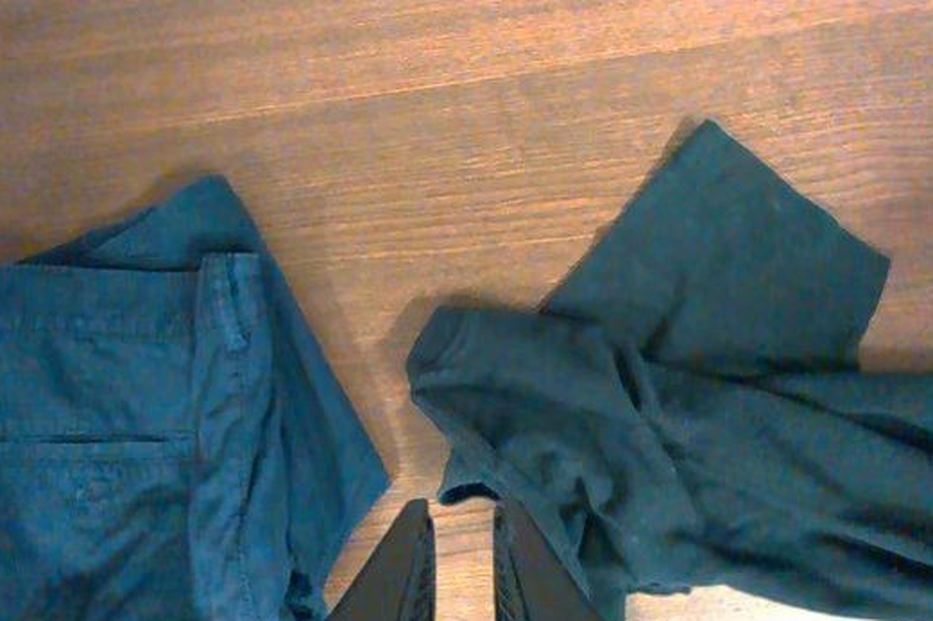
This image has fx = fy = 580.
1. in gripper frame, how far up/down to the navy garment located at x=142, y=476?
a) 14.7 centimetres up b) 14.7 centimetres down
b) 14.7 centimetres down
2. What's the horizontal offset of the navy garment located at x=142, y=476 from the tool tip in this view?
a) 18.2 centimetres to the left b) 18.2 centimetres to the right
a) 18.2 centimetres to the left
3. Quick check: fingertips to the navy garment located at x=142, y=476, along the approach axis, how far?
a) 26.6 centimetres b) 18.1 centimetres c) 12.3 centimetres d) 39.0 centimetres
b) 18.1 centimetres
